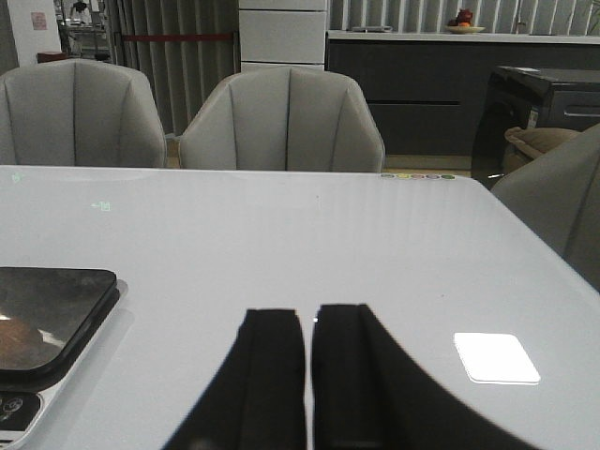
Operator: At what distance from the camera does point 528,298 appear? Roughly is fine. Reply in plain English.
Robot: Roughly 19 in from the viewpoint.
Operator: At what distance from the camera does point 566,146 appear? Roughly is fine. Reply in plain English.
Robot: Roughly 30 in from the viewpoint.
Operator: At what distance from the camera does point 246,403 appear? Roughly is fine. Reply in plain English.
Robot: Roughly 3 in from the viewpoint.
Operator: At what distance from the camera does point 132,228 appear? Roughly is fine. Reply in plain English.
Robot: Roughly 25 in from the viewpoint.
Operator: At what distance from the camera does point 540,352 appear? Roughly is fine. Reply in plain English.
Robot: Roughly 16 in from the viewpoint.
